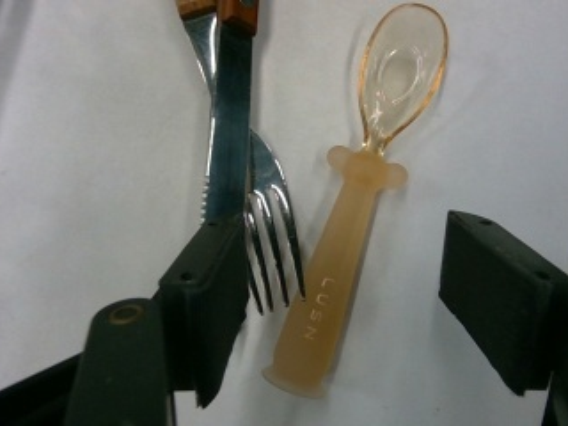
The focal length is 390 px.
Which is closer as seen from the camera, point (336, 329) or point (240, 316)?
point (240, 316)

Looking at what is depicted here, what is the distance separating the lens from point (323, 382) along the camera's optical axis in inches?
5.04

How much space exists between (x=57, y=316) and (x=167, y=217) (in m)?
0.051

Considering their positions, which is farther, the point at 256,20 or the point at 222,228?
the point at 256,20

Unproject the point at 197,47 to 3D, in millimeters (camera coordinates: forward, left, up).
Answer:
(135, 29, 58)

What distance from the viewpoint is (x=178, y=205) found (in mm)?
139

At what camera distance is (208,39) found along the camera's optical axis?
13.3 centimetres

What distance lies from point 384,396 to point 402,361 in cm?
1.3

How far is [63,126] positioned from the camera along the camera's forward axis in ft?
0.478

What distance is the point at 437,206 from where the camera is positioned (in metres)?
0.130

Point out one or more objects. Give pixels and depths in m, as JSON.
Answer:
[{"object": "spoon", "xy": [355, 220], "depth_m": 0.124}, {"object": "fork", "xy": [270, 231], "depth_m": 0.132}]

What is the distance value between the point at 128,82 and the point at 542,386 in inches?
6.02

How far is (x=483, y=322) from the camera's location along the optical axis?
0.080 meters

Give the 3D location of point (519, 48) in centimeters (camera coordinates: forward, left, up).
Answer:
(13.3, -8.6, 6.0)

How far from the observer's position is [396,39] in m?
0.137

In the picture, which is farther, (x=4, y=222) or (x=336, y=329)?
(x=4, y=222)

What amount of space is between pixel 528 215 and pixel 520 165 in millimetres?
18

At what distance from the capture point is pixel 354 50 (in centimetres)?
13.9
